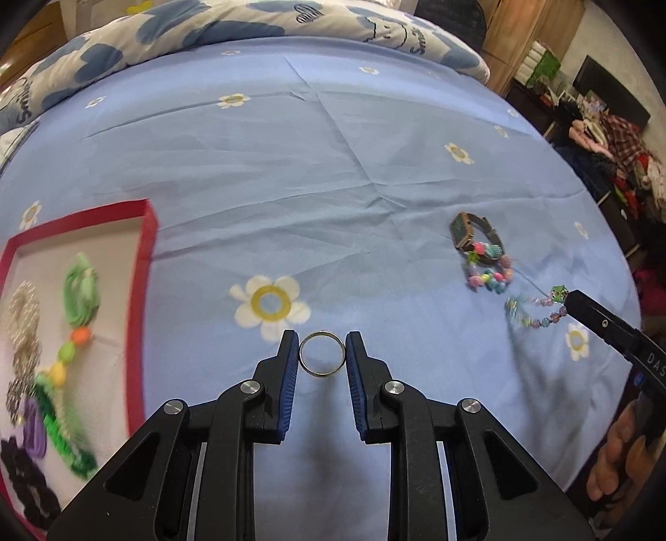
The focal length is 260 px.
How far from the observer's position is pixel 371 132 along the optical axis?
283 millimetres

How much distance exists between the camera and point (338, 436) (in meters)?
0.12

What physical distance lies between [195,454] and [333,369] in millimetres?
98

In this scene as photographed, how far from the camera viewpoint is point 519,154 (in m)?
0.39

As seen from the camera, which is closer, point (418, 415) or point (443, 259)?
point (418, 415)

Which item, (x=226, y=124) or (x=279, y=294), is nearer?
(x=279, y=294)

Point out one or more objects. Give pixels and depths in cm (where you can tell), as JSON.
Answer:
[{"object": "red-edged tray", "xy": [143, 266], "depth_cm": 14.5}, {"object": "thin gold ring", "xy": [322, 354]}, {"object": "dark screen", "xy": [612, 96]}]

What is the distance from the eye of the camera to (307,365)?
14.5 cm

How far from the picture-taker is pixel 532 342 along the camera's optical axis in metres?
0.17

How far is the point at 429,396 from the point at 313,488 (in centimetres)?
9.2

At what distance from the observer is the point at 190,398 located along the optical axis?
123 mm

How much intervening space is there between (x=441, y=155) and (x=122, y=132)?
0.44 m

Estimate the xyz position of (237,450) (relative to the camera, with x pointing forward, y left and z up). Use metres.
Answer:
(0.051, 0.021, -0.044)

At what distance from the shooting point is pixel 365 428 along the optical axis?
0.07 metres

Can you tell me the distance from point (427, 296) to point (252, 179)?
0.18 meters

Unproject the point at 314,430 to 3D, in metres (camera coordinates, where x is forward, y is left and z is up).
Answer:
(0.126, 0.004, -0.088)

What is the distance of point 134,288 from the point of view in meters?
0.13

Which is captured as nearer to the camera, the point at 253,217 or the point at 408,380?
the point at 408,380
